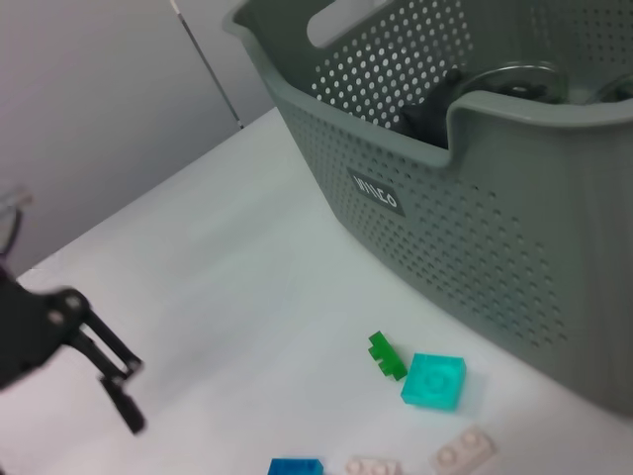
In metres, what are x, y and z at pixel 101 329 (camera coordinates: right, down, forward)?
(-0.135, 0.054, 0.367)

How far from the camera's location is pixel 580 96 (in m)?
0.521

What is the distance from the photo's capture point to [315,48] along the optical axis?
49.3 centimetres

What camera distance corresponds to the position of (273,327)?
1.540 ft

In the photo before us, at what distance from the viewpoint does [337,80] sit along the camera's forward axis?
0.512 metres

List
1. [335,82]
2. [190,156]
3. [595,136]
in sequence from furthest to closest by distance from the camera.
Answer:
[190,156] → [335,82] → [595,136]

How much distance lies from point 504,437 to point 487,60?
362mm

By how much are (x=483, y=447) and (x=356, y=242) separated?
8.58 inches

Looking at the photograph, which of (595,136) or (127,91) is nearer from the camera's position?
(595,136)

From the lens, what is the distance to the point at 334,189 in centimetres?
45.0

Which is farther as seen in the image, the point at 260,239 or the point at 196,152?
the point at 196,152

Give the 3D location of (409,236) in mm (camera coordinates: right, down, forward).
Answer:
(53, -3, 361)

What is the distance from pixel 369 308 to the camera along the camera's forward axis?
442mm

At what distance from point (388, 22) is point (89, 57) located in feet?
1.409

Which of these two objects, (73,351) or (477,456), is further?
(73,351)

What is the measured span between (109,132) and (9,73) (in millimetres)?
133

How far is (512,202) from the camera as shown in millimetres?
247

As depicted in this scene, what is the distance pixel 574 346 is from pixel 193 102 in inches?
26.67

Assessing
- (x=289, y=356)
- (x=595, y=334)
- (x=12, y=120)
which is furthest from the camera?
(x=12, y=120)

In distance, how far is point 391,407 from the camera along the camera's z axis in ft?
1.225

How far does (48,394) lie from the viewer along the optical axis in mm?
522

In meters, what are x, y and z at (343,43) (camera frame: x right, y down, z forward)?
(0.017, -0.166, 0.504)

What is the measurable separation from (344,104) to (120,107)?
406mm
